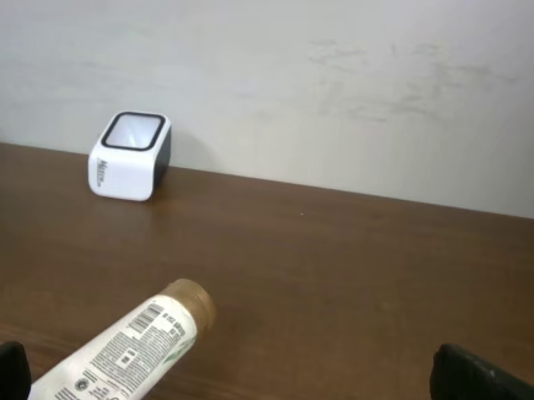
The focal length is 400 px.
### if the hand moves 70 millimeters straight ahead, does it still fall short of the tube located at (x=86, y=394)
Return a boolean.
True

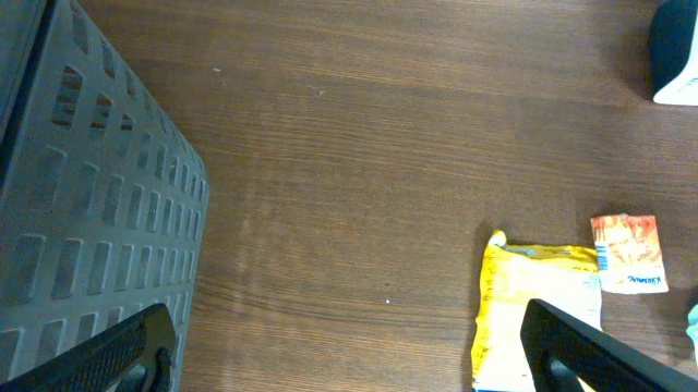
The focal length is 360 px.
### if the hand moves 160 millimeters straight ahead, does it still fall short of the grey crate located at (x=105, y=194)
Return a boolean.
False

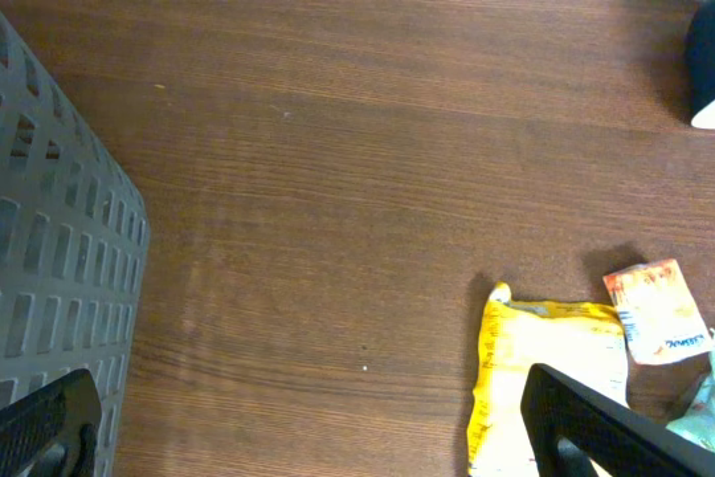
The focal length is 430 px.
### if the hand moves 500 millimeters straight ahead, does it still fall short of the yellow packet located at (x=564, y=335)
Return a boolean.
False

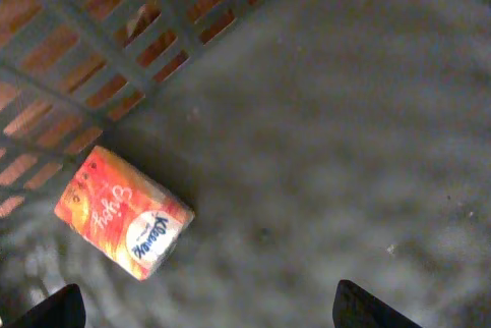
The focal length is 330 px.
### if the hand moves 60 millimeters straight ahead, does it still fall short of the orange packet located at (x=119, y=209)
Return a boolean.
True

